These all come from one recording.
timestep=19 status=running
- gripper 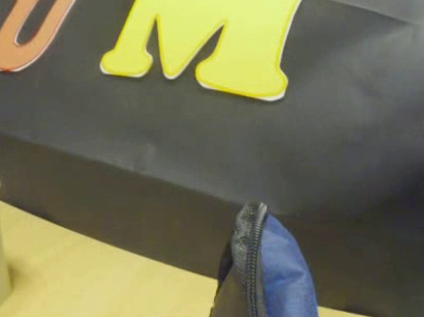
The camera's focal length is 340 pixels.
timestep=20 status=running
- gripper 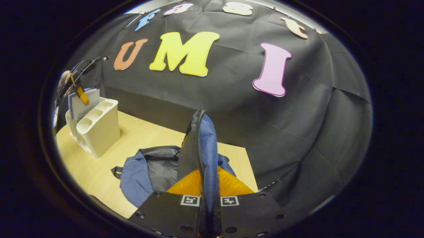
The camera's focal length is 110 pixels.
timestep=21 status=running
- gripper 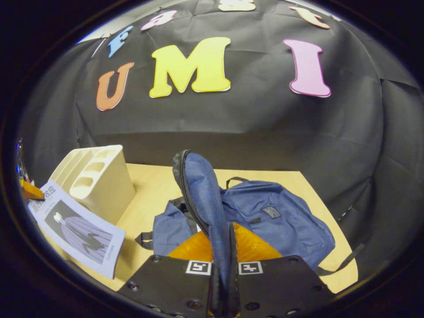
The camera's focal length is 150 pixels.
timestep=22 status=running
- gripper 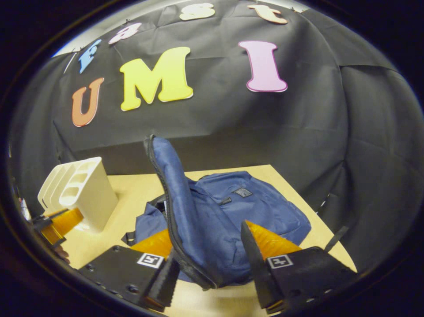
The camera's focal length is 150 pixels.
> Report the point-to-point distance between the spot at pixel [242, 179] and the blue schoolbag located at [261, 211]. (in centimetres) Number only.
14.0
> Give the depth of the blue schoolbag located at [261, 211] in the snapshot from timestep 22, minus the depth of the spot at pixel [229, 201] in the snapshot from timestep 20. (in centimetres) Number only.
24.4
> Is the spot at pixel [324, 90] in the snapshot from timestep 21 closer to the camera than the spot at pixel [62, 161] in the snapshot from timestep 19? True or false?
True
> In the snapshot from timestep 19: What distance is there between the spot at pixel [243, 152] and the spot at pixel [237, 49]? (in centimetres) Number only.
18.8
